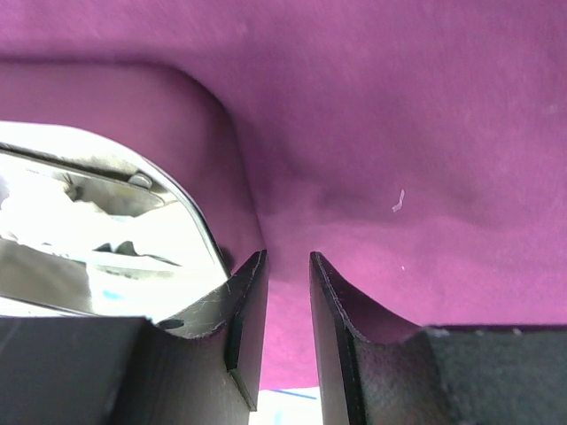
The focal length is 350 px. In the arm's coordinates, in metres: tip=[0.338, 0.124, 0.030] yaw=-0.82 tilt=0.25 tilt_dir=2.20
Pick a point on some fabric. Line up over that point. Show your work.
Fabric: at (361, 102)
Going straight down, the gripper lands at: (298, 223)
Error right in the image: about 0.019 m
Error up in the image: about 0.067 m
Image right, in the arm's axes = (cos(yaw), sin(yaw)) = (cos(-0.82), sin(-0.82)) = (0.682, -0.731)
Image up, in the arm's axes = (-sin(yaw), cos(yaw)) = (0.731, 0.682)
Move = error right * image right + error up * image up = 0.019 * (0.682, -0.731) + 0.067 * (0.731, 0.682) = (0.062, 0.032) m
New position = tip + move = (0.338, 0.124) + (0.062, 0.032) = (0.400, 0.156) m
Length of the move = sqrt(0.062^2 + 0.032^2) = 0.070 m
Lined up already (within 0.02 m)? 0.070 >= 0.02, so no
